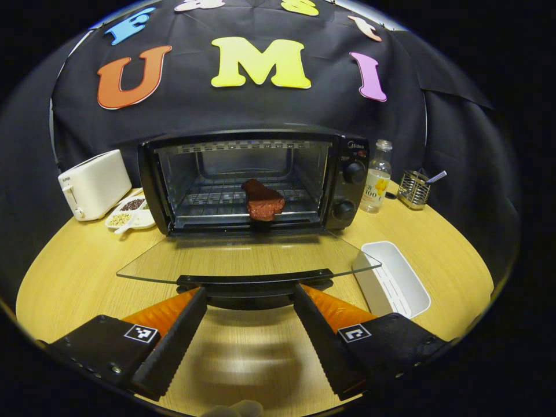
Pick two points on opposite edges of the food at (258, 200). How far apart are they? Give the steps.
Real size: about 6.2 cm
Endpoints: (246, 203), (281, 195)
Apparent size = sqrt((281 - 246)^2 + (203 - 195)^2) = 36 px
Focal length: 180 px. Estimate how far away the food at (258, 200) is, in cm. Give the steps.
Depth = focal length * real size / apparent size = 180 * 6.2 / 36 = 31.0 cm
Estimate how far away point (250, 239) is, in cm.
32.0
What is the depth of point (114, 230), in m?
0.34
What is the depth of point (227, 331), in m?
0.17
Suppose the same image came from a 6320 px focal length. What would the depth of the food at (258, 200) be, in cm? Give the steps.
Depth = focal length * real size / apparent size = 6320 * 6.2 / 36 = 1088.4 cm
